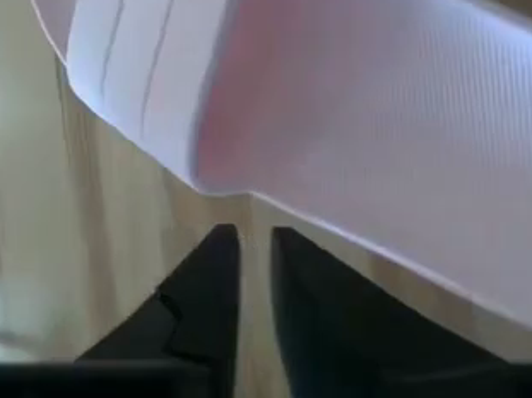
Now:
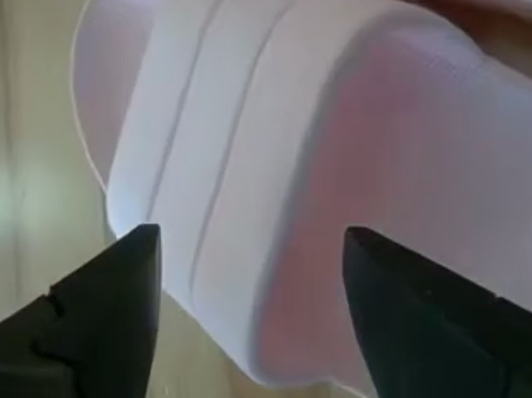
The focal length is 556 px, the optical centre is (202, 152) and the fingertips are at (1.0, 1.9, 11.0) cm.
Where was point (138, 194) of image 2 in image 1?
[95, 58]
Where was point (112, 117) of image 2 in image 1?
out of view
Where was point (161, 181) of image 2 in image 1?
[113, 44]
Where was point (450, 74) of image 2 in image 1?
out of view
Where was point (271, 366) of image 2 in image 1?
[207, 178]
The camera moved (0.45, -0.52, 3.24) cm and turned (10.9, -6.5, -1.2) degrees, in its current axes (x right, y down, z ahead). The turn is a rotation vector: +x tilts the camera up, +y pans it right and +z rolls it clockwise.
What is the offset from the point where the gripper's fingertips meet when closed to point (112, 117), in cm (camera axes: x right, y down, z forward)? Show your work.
Match in image 1: out of view, so can't triangulate
Estimated depth ≈ 20.5 cm
Right of the camera = (x − centre x) × depth ÷ focal length = (112 − 202) × 20.5 ÷ 556 = -3.3 cm
Down from the camera = (y − centre y) × depth ÷ focal length = (117 − 152) × 20.5 ÷ 556 = -1.3 cm
Offset = (right, down, depth) − fingertips = (-3.3, -1.3, 20.5) − (1.0, 1.9, 11.0) = (-4.3, -3.2, 9.5) cm
Between the fingers? no
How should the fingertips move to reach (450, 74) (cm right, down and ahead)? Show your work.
Match in image 1: out of view, so can't triangulate
Estimated depth ≈ 14.6 cm
Right of the camera = (x − centre x) × depth ÷ focal length = (450 − 202) × 14.6 ÷ 556 = 6.5 cm
Down from the camera = (y − centre y) × depth ÷ focal length = (74 − 152) × 14.6 ÷ 556 = -2.0 cm
Offset = (right, down, depth) − fingertips = (6.5, -2.0, 14.6) − (1.0, 1.9, 11.0) = (5.5, -3.9, 3.6) cm
Between the fingers? no
